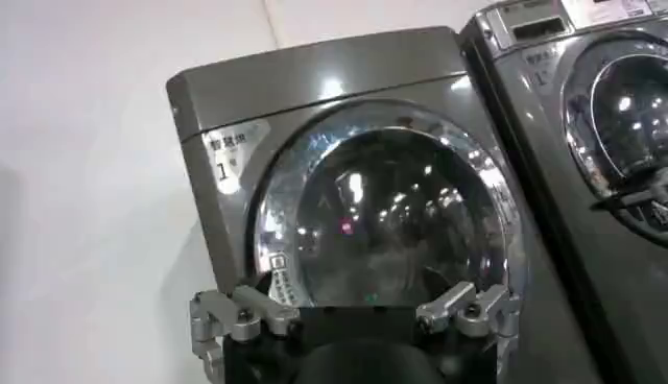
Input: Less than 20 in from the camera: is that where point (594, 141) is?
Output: no
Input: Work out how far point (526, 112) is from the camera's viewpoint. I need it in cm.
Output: 79.9 cm
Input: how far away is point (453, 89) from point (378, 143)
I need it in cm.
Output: 24.3 cm
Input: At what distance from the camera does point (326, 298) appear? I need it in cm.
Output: 62.1 cm
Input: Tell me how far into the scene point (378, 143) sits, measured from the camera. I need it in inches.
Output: 26.4 in
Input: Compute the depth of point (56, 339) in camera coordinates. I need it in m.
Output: 1.086 m
